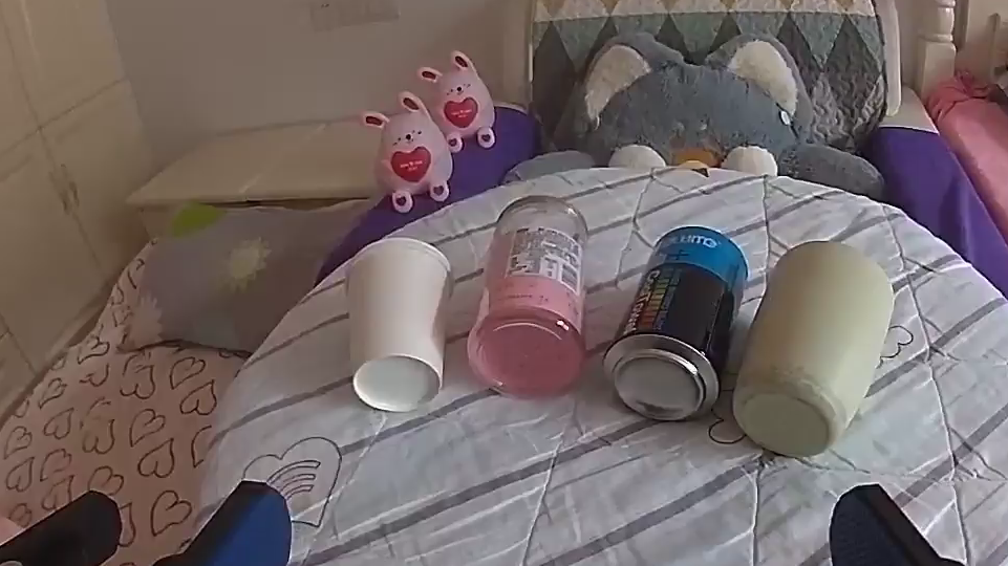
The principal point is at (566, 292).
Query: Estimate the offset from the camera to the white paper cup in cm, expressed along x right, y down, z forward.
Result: [-9.4, -1.9, 39.0]
